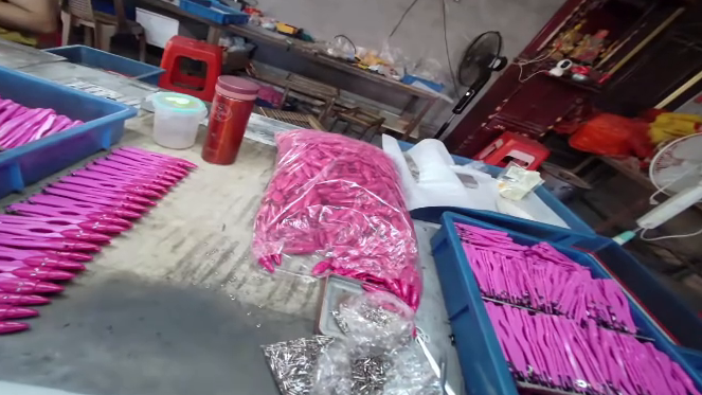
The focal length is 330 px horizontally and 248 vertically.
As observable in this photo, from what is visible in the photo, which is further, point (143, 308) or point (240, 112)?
point (240, 112)

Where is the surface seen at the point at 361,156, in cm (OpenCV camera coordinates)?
(1.7, -9.2, 55.6)

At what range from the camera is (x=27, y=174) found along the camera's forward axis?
0.37 m

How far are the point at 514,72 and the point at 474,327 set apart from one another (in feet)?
8.52

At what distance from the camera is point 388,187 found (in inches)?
20.46

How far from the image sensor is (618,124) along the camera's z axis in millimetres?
2149

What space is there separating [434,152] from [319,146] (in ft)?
1.07

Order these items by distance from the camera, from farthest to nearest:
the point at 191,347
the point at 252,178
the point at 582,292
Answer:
1. the point at 252,178
2. the point at 582,292
3. the point at 191,347

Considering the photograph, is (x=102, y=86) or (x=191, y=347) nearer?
(x=191, y=347)

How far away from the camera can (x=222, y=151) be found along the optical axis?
21.92 inches

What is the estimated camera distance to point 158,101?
19.07 inches

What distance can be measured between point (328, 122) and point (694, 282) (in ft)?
9.04

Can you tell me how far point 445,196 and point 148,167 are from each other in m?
0.49

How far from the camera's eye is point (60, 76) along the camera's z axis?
25.31 inches

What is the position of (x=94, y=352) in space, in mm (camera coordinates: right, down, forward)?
(-212, 169, 266)

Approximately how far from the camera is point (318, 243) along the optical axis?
0.46 meters

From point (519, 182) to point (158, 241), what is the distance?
0.84 metres

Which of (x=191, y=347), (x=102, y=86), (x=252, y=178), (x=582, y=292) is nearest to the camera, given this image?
(x=191, y=347)

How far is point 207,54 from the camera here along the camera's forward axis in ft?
5.76

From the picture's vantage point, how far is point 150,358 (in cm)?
27.7

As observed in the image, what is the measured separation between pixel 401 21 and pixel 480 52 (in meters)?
0.66

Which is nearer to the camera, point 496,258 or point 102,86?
point 496,258

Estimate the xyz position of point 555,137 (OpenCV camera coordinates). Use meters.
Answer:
(1.873, -0.736, 3.109)
